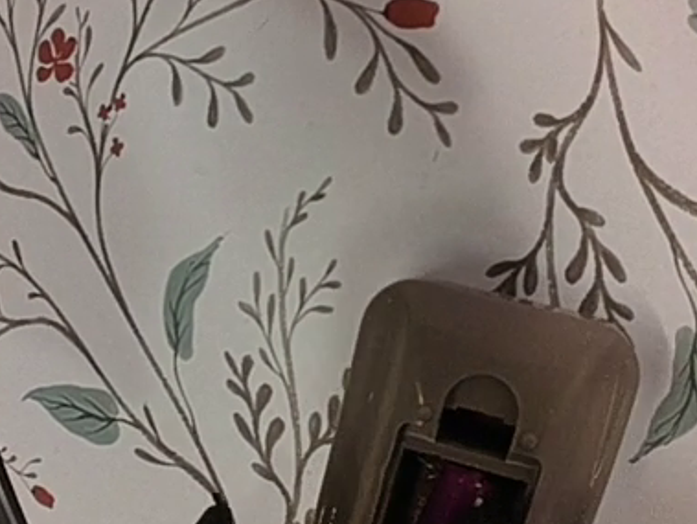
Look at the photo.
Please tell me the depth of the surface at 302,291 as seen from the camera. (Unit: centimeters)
~12.8 centimeters
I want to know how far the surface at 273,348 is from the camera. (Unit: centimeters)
~13.0 centimeters
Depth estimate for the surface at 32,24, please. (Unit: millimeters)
~153 millimeters
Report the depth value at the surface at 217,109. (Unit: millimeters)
~134 millimeters
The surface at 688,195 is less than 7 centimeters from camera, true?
No
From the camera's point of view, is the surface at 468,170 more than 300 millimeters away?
No
